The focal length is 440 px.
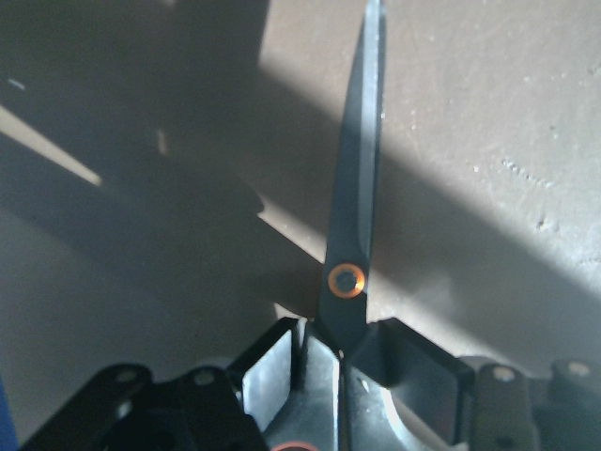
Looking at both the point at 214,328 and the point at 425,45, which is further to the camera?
the point at 214,328

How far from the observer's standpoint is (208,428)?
0.269 feet

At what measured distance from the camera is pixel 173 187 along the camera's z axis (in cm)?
13.8

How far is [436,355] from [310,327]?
0.125 feet

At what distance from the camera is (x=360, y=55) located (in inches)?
4.96

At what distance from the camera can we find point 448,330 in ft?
0.477

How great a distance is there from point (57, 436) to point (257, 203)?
0.260 ft

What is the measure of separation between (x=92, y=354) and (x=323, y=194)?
0.098m

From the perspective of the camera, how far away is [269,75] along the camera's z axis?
0.129 metres

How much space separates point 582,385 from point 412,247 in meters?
0.058

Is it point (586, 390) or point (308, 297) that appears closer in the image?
point (586, 390)

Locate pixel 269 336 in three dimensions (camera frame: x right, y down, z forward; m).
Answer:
(-0.011, 0.032, 0.126)

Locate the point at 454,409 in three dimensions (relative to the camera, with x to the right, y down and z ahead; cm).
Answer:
(3.5, 4.4, 10.4)

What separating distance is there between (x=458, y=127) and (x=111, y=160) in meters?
0.106

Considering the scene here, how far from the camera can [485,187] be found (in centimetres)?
13.4

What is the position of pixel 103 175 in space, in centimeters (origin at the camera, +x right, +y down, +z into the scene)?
(-6.4, -1.5, 13.7)

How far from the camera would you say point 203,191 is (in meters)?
0.138

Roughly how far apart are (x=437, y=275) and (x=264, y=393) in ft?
0.214

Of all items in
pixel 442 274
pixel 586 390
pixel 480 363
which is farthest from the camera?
pixel 442 274

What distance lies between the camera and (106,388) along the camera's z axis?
95 mm

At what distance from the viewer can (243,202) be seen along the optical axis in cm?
13.8

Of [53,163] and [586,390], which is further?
[53,163]

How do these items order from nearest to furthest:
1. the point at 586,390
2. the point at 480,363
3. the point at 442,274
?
the point at 586,390, the point at 480,363, the point at 442,274
